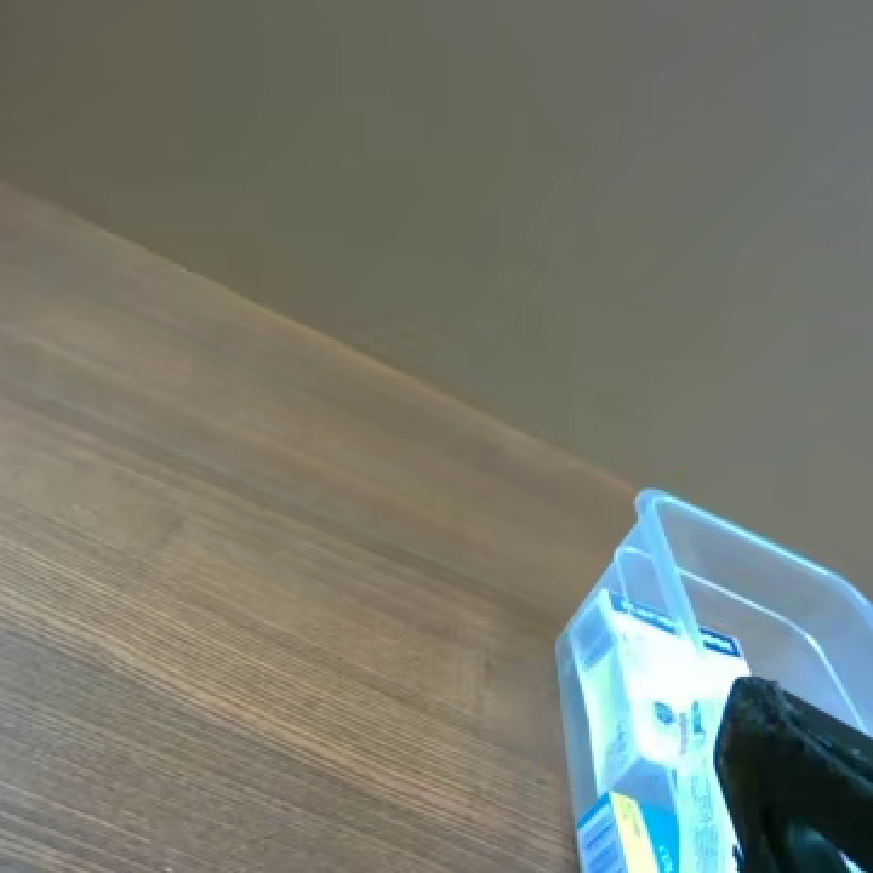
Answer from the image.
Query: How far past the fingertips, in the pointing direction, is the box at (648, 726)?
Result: 15.2 centimeters
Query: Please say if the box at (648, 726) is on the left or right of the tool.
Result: Right
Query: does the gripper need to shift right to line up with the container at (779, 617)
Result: Yes
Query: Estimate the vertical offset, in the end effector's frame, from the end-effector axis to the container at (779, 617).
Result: Down: 18.3 centimeters
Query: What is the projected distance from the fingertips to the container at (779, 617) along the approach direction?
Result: 24.6 centimeters
